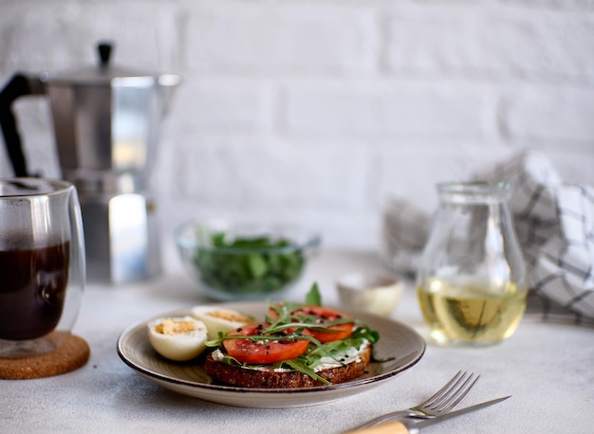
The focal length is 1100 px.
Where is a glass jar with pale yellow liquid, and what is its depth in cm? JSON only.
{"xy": [472, 267], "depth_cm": 89.3}
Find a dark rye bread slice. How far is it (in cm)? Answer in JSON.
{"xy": [284, 377], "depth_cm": 74.2}
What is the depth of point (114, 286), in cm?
107.9
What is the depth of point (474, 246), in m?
0.893
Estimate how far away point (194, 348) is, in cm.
81.1
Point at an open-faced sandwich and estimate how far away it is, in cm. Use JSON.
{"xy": [292, 349], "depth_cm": 75.3}
